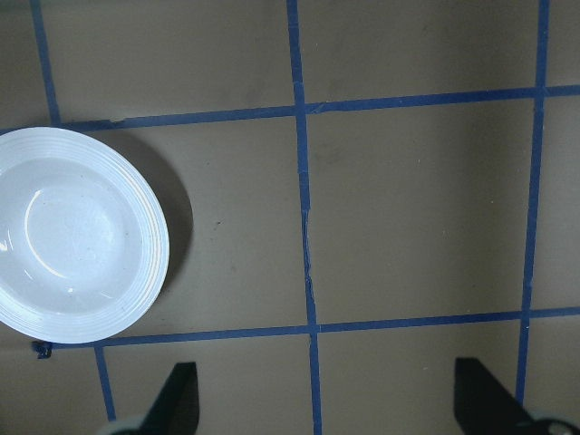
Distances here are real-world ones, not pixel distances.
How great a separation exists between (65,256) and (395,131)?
367 millimetres

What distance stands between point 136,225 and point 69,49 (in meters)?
0.181

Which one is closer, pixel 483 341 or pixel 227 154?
pixel 227 154

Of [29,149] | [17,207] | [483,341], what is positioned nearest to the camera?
[29,149]

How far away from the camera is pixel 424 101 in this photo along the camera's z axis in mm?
414

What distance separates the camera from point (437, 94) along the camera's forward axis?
1.354ft

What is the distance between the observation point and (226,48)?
40.3 centimetres

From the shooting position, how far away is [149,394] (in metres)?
0.491

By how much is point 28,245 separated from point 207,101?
0.241 metres

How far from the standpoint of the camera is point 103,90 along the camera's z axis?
0.412 meters

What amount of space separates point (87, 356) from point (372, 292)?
13.09 inches

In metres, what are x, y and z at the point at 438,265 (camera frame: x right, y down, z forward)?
(0.154, 0.055, 0.453)

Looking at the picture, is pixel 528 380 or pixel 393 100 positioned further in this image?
pixel 528 380

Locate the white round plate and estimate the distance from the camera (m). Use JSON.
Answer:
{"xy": [77, 247], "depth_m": 0.440}

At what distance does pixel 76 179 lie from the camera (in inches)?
16.47

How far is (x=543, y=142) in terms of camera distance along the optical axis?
42.3 cm

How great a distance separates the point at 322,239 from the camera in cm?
44.7

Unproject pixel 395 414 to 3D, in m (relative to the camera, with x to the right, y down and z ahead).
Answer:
(0.119, 0.237, 0.496)
